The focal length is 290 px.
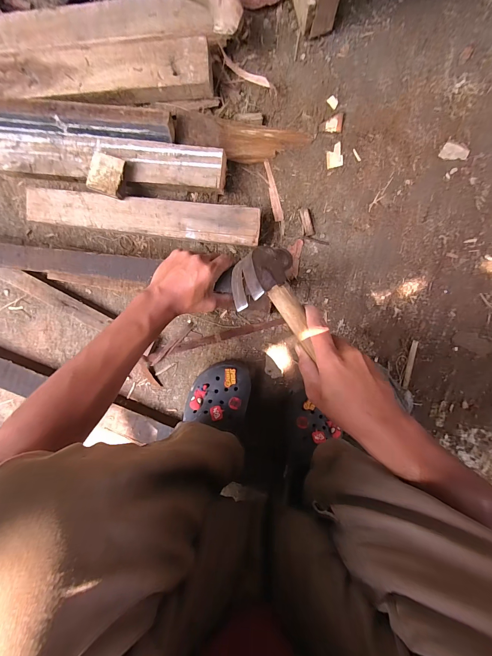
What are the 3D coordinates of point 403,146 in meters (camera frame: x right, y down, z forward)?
(0.263, -0.303, 0.487)

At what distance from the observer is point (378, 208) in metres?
0.51

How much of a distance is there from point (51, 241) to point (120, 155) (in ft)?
0.68

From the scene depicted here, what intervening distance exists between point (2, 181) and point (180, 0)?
0.42m

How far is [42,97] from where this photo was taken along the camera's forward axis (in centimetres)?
46.5

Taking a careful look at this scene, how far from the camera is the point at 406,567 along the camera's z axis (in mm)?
211

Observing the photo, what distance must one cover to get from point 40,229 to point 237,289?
1.520ft

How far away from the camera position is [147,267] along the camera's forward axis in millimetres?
431

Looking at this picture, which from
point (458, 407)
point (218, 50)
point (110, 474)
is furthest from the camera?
point (458, 407)

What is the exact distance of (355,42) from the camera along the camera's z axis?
466 mm

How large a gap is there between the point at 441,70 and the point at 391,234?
0.26 metres

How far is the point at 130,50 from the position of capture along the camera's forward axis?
0.45 m

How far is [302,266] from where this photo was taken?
1.748 ft

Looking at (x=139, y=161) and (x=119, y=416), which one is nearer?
(x=139, y=161)

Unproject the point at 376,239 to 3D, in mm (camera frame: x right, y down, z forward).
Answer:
(229, -156, 512)

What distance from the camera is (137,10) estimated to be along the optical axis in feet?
1.44

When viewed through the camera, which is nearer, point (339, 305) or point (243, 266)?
point (243, 266)

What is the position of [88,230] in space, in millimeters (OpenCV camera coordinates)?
(-286, -176, 530)

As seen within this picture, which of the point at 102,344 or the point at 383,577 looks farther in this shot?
the point at 102,344

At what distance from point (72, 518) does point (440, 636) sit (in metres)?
0.21

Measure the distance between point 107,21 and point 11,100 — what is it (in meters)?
0.19

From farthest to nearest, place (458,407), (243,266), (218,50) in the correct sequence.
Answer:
(458,407) → (218,50) → (243,266)

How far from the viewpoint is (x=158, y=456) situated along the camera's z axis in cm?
22.3
